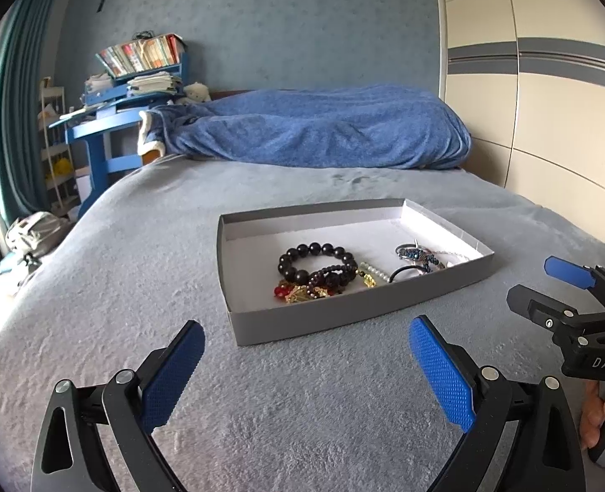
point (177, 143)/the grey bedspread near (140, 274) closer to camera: the grey bedspread near (140, 274)
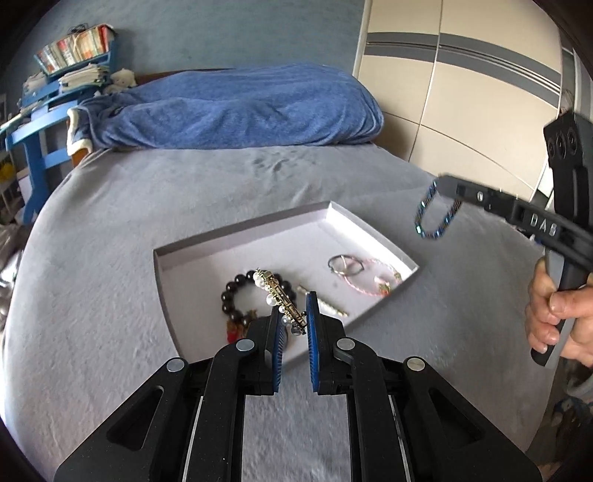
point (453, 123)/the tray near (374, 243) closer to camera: the tray near (374, 243)
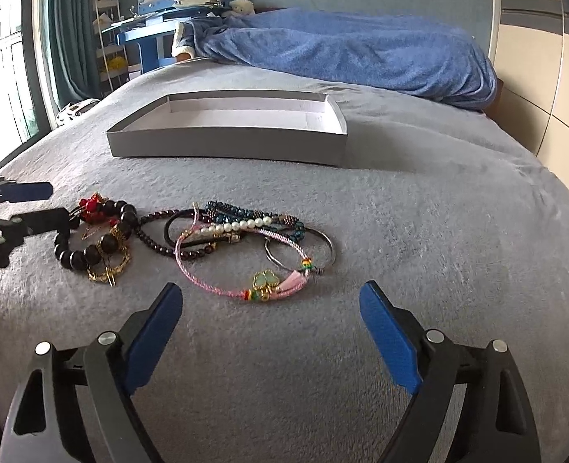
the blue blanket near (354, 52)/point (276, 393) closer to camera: point (276, 393)
